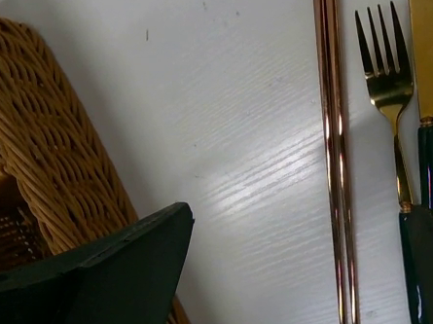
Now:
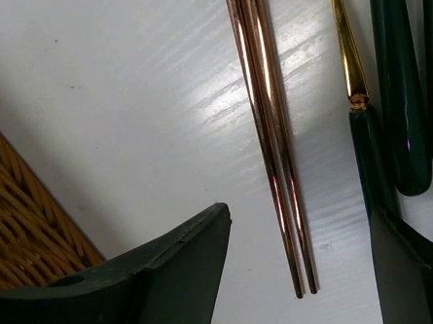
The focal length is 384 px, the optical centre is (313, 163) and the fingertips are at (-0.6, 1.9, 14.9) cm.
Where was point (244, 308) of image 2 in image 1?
out of view
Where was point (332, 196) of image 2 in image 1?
[380, 272]
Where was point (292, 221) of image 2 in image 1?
[347, 290]
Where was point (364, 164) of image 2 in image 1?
[408, 250]
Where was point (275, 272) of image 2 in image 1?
out of view
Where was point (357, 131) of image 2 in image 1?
[404, 226]
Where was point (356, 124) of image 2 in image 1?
[404, 221]
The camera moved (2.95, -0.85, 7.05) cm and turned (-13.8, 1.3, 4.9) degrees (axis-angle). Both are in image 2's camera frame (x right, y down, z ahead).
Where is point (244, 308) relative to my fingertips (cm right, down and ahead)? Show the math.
Same point in image 1: out of view, so can't triangulate
Depth by eye: about 21.2 cm
Right of the camera = (x - centre x) * depth / focal length = (244 - 313) * 21.2 / 384 = -3.8 cm
Down from the camera = (y - centre y) * depth / focal length = (308 - 163) * 21.2 / 384 = 8.0 cm
From the fingertips = (right, down, depth) - fingertips = (-3.8, 8.0, 21.2) - (-0.6, 1.9, 14.9) = (-3.2, 6.1, 6.3) cm
Between the fingers? no
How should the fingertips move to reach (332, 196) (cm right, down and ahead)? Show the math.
Same point in image 1: (380, 272)
Lens distortion: small
Corrected for the turn = (380, 272) rotated by (13.8, -1.3, -4.9) degrees = (374, 171)
Disparity in x = 374 - 332 = 42 px
Pixels from centre = 374 - 313 = 61 px
Depth = (focal length * move right - pixels from centre * move ahead) / disparity = (384 * 2.95 - 61 * 7.05) / 42 = (1132.8 - 430.05) / 42 = 702.75 / 42 = 16.7 cm
Right of the camera = (x - centre x) * depth / focal length = (332 - 313) * 16.7 / 384 = 0.8 cm
Down from the camera = (y - centre y) * depth / focal length = (196 - 163) * 16.7 / 384 = 1.4 cm
From the fingertips = (right, down, depth) - fingertips = (0.8, 1.4, 16.7) - (-0.6, 1.9, 14.9) = (1.4, -0.5, 1.8) cm
Between the fingers? no
